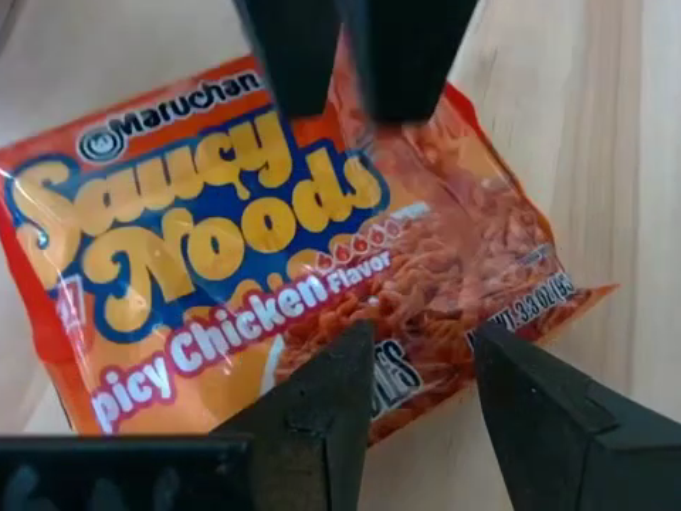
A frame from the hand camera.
### I want to know how far point (261, 310) is from the camera. Give it in millimeters. Answer in a sentence.
Its depth is about 108 mm.

### What is the distance between the camera and point (378, 131)? Give it in millimeters. Answer in a sentence.
It's roughly 125 mm from the lens.

### Range to point (531, 78)? Give it in millimeters. Answer in a sentence.
Point (531, 78) sits about 176 mm away.

### Depth-wise, point (118, 348) or point (558, 213): which comes first? Answer in a sentence.
Point (118, 348) is nearer the lens.

### i need the depth for point (226, 193)
Give it in millimeters. Tell me briefly.
Depth: 117 mm.

### Point (392, 418) — depth? Give it in millimeters. Tell me briefly.
About 106 mm.

### Could you work out the distance between point (392, 418) and point (226, 193)? Give it in millimeters. Tell me briefly.
Straight line: 68 mm.

